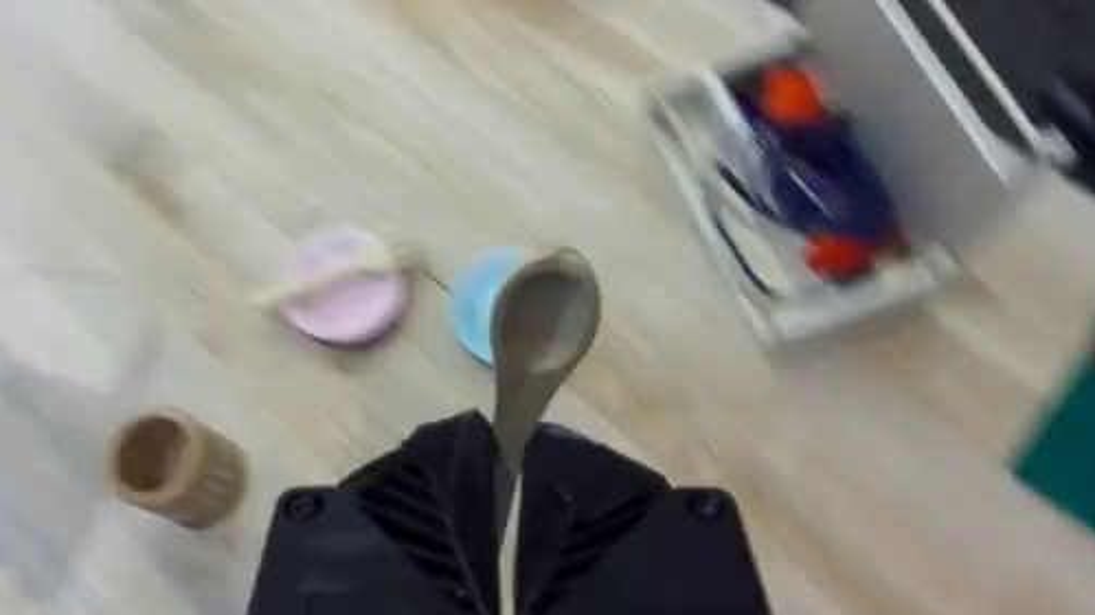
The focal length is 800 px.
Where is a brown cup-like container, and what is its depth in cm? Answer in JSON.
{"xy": [178, 464], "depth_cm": 49.4}
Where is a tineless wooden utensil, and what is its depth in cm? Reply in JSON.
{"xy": [545, 330], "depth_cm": 18.8}
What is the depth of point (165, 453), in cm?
48.5
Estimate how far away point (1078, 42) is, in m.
1.244
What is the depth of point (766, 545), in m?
0.468
